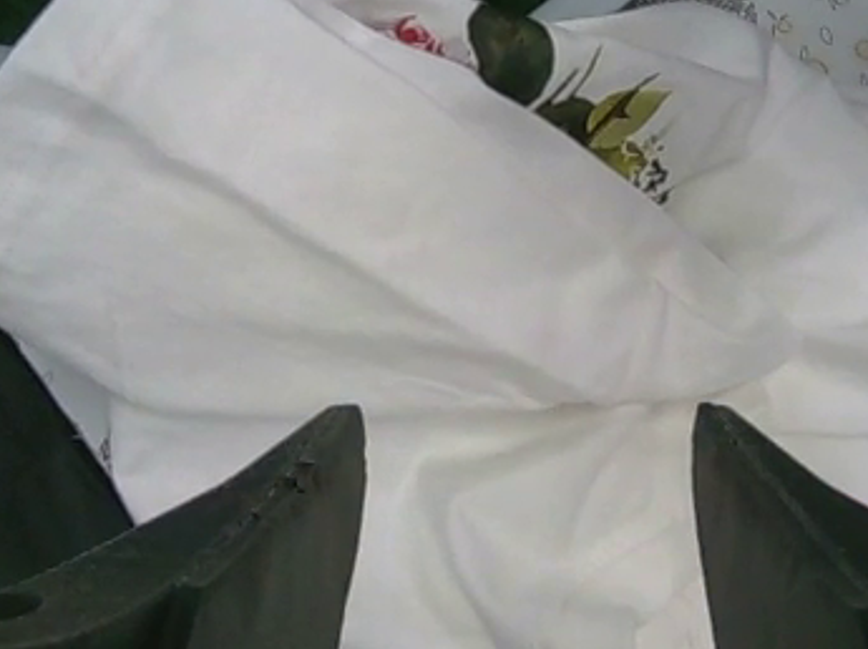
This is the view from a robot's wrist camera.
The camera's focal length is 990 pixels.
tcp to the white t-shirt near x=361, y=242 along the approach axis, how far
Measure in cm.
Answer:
10.1 cm.
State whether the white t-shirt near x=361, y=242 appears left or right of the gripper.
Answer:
Left.
